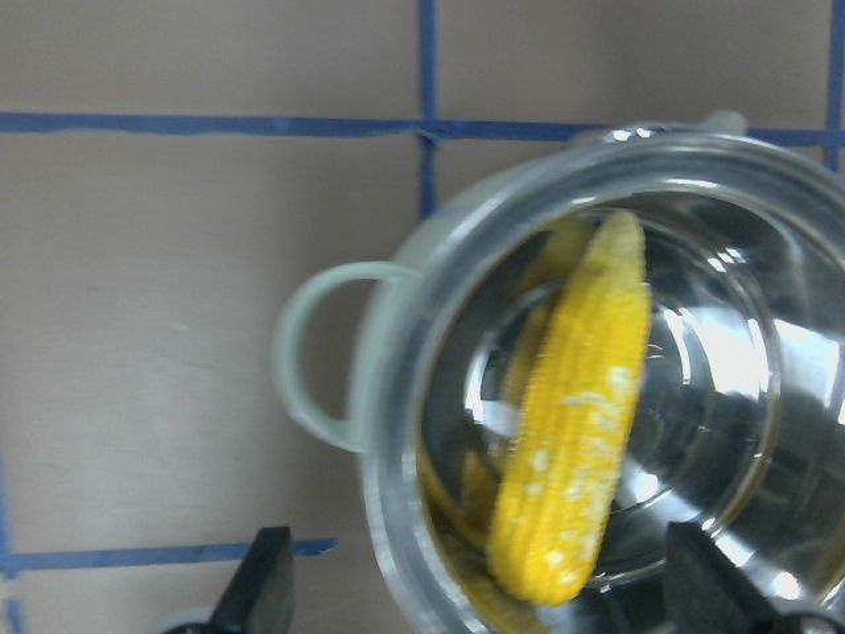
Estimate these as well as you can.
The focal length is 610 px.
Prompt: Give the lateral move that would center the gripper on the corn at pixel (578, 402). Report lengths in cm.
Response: 5.3 cm to the right

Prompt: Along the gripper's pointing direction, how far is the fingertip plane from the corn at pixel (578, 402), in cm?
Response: 10.6 cm

